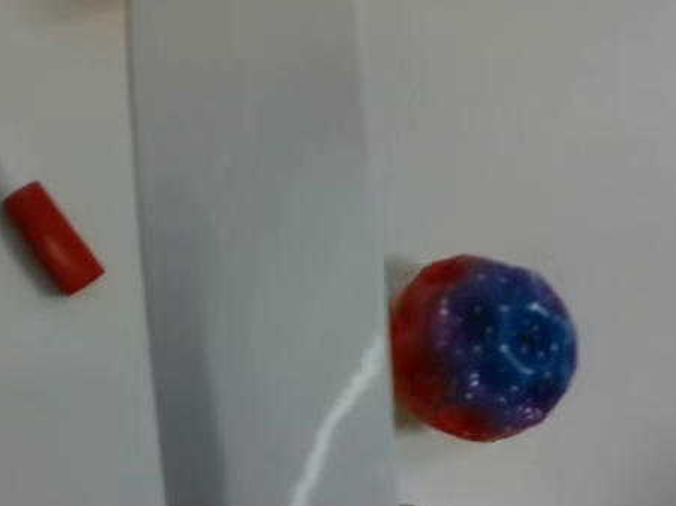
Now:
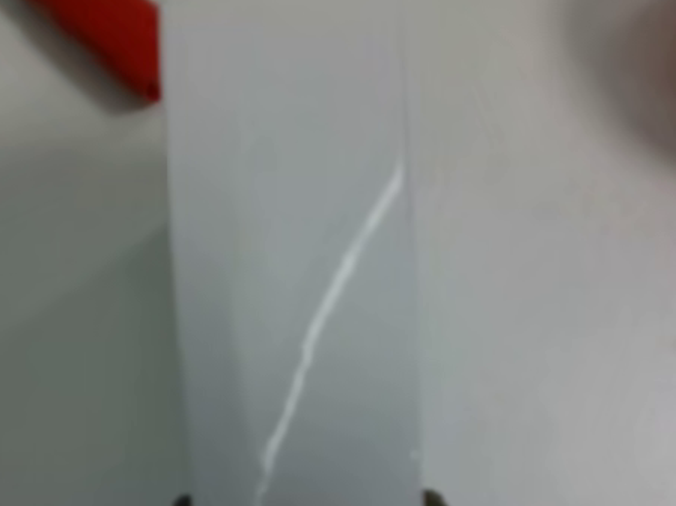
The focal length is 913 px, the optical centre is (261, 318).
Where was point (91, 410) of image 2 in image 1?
[4, 472]
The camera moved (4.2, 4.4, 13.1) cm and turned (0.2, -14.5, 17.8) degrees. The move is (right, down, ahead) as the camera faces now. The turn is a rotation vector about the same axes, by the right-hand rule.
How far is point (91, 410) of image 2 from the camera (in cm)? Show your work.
Same point in image 1: (4, 472)
Lens distortion: small
Corrected for the turn = (4, 472) rotated by (-0.2, 14.5, -17.8) degrees = (295, 505)
Shift in x = 295 − 91 = 204 px
Pixels from centre = 295 − 261 = 34 px
Depth = (focal length × move right − pixels from centre × move ahead) ÷ shift = (913 × 4.2 − 34 × 13.1) ÷ 204 = (3834.6 − 445.4) ÷ 204 = 3389.2 ÷ 204 = 16.6 cm
